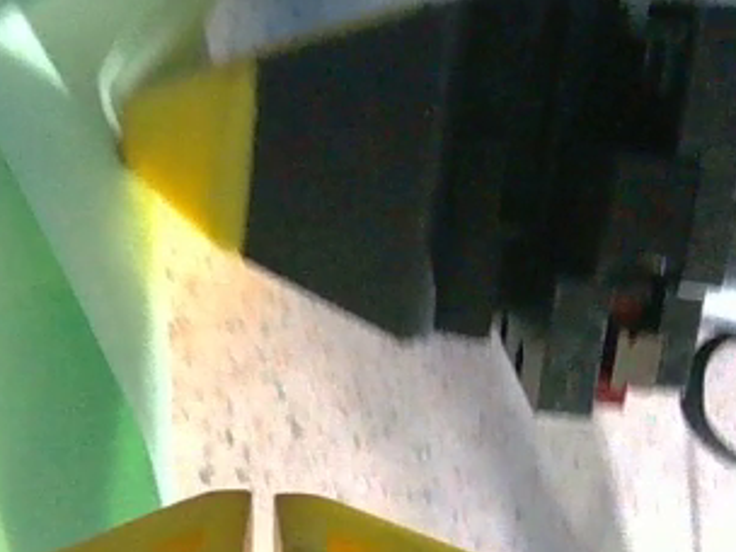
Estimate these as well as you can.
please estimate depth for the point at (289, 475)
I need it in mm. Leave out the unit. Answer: 234
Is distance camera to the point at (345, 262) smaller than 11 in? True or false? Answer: true
